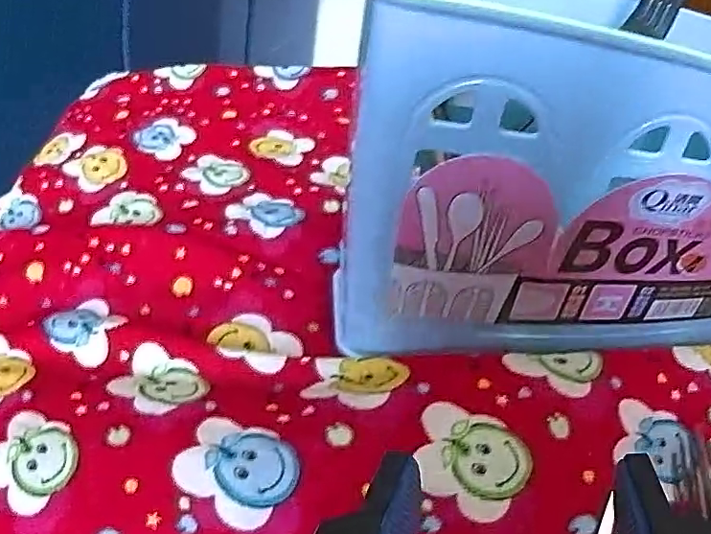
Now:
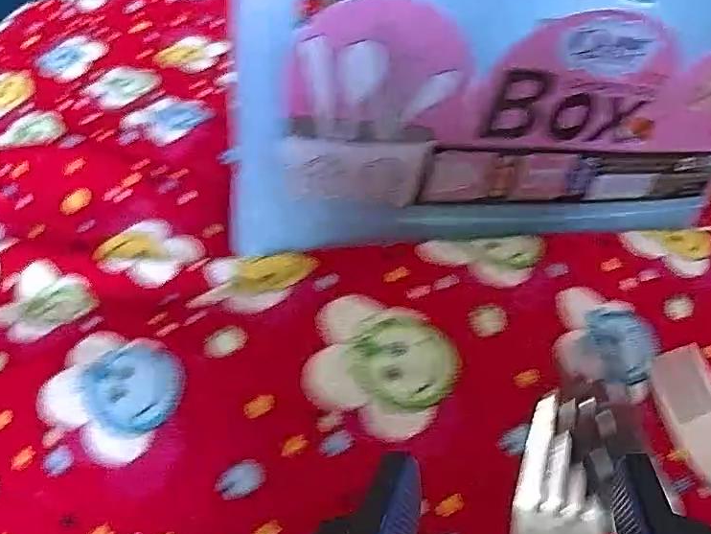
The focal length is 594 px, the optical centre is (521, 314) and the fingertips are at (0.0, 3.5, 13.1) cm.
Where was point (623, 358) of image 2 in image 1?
[667, 460]
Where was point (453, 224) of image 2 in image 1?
[531, 340]
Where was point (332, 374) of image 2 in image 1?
[429, 467]
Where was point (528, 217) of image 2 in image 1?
[594, 334]
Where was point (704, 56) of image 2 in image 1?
out of view
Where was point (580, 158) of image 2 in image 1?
[640, 287]
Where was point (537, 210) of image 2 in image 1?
[601, 329]
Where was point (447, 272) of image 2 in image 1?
[526, 383]
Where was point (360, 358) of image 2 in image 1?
[453, 455]
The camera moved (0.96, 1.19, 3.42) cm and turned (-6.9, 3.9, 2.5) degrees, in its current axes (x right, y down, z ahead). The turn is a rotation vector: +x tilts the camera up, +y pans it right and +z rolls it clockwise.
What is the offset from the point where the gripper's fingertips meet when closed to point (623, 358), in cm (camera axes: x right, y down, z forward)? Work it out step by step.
Match in image 1: (667, 460)
Lens distortion: too large to triangulate
Depth by eye ≈ 18.8 cm
Right of the camera = (x − centre x) × depth ÷ focal length = (623 − 521) × 18.8 ÷ 594 = 3.2 cm
Down from the camera = (y − centre y) × depth ÷ focal length = (358 − 314) × 18.8 ÷ 594 = 1.4 cm
From the fingertips = (right, down, depth) − fingertips = (3.2, 1.4, 18.8) − (0.0, 3.5, 13.1) = (3.2, -2.1, 5.7) cm
Would closing now pinch that exact spot? no
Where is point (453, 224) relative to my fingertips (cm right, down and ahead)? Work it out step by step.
Match in image 1: (531, 340)
Lens distortion: small
Corrected for the turn = (531, 340) rotated by (6.9, -3.9, -2.5) degrees = (490, 269)
Parallax in y = 269 − 224 = 45 px
Pixels from centre = 269 − 314 = -45 px
Depth = (focal length × move down − pixels from centre × move ahead) ÷ parallax = (594 × 1.19 − (-45) × 3.42) ÷ 45 = (706.86 − (-153.9)) ÷ 45 = 860.76 ÷ 45 = 19.1 cm
Right of the camera = (x − centre x) × depth ÷ focal length = (453 − 521) × 19.1 ÷ 594 = -2.2 cm
Down from the camera = (y − centre y) × depth ÷ focal length = (224 − 314) × 19.1 ÷ 594 = -2.9 cm
From the fingertips = (right, down, depth) − fingertips = (-2.2, -2.9, 19.1) − (0.0, 3.5, 13.1) = (-2.2, -6.4, 6.0) cm
Would closing now pinch that exact spot? no
